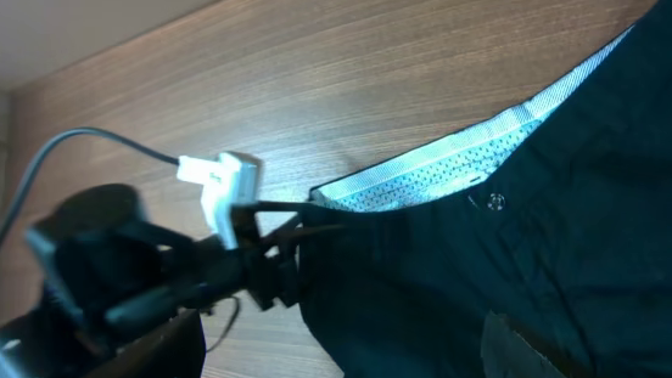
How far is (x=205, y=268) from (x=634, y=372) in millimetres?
332

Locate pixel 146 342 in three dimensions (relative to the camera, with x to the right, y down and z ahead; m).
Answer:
(-0.036, 0.029, 0.076)

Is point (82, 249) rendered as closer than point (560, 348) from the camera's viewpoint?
Yes

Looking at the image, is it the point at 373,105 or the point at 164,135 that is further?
the point at 164,135

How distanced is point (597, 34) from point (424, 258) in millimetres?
248

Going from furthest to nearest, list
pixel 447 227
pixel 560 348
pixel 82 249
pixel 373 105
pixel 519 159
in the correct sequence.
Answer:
1. pixel 373 105
2. pixel 447 227
3. pixel 519 159
4. pixel 560 348
5. pixel 82 249

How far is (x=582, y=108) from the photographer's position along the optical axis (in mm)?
321

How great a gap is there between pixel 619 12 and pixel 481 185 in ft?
0.60

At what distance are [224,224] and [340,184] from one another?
0.510ft

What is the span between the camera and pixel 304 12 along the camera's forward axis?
48.7 centimetres

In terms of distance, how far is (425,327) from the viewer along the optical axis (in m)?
0.36

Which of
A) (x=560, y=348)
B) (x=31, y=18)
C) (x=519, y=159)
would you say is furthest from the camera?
(x=31, y=18)

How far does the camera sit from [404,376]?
0.36 meters

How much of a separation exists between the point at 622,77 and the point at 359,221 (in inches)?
10.34

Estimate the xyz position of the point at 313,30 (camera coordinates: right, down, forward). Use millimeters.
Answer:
(-27, -192, 478)

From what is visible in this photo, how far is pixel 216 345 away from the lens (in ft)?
1.67

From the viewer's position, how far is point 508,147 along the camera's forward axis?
35.3cm

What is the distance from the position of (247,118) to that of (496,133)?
1.015 feet

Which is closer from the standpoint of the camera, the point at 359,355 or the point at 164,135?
the point at 359,355

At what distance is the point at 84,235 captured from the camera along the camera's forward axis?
25.2cm

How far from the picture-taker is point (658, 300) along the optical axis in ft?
0.91

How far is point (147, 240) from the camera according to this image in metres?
0.28

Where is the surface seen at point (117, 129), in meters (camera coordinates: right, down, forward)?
(-0.358, -0.098, 0.660)
